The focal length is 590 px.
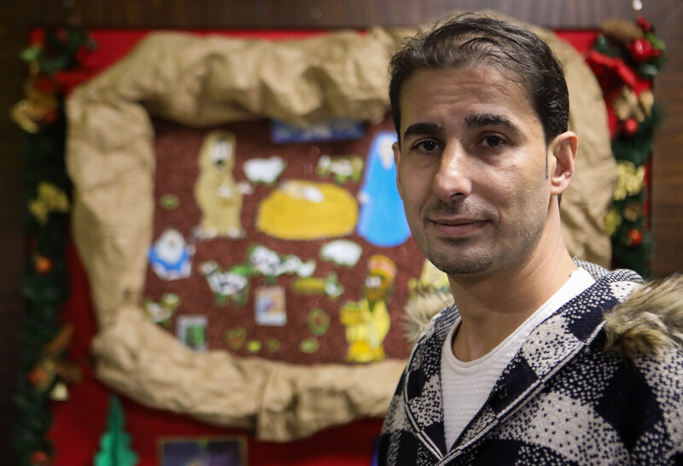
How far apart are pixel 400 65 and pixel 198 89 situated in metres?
1.47

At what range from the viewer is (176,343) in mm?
2279

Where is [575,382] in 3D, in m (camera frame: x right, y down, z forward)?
(0.30, 0.19, 0.74)

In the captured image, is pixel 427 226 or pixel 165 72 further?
pixel 165 72

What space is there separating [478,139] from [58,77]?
1.97 meters

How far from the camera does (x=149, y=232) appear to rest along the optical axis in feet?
7.61

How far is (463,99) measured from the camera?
84 centimetres

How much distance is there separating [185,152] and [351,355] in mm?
1034

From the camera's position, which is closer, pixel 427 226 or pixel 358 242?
pixel 427 226

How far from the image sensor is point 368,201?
2.31 metres

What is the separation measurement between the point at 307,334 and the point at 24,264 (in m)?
1.16

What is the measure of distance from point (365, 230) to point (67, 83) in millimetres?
1293

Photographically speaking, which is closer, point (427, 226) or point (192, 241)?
point (427, 226)

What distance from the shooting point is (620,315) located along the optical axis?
74cm

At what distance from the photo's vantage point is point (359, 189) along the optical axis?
2.31m

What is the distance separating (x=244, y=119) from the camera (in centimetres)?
231

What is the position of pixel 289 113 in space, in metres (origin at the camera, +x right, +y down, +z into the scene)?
(-0.20, -0.45, 2.22)

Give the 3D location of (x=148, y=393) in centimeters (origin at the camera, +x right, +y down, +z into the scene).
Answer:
(-72, 60, 219)

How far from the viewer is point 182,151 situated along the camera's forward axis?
7.66ft

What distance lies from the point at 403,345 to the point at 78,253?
1.34 meters

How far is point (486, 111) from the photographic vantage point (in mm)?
821
